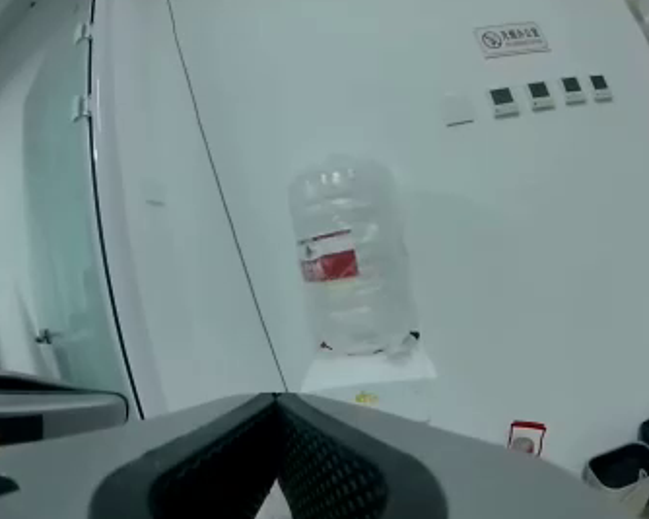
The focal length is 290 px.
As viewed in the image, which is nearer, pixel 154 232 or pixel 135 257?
pixel 135 257

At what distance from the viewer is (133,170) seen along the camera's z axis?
77.4 cm

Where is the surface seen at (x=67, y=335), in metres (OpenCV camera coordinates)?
(-0.952, 0.304, 0.844)

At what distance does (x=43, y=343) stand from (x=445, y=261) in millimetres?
1643

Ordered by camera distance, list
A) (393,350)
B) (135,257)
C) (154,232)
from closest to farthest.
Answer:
(393,350), (135,257), (154,232)

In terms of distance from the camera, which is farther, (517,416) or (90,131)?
(517,416)

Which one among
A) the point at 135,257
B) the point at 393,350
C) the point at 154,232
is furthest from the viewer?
the point at 154,232

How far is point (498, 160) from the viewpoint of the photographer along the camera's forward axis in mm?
772

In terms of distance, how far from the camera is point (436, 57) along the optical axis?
2.526 ft

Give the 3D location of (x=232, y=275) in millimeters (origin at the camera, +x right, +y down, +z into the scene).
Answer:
(-289, 51, 891)

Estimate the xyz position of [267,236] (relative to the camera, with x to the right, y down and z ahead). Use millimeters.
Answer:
(-172, -70, 869)

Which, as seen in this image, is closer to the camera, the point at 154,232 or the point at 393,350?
the point at 393,350

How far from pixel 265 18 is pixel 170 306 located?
1.044m

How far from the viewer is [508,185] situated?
0.773 m

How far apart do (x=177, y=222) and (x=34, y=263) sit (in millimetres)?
799

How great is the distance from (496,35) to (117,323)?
4.684 ft

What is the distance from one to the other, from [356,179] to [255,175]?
1.283ft

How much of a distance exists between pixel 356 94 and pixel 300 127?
199mm

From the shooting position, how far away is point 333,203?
0.610 meters

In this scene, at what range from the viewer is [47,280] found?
875 millimetres

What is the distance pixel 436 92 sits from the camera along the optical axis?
0.780m

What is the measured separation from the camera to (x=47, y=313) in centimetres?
91.3

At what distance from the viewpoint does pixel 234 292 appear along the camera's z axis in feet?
2.936
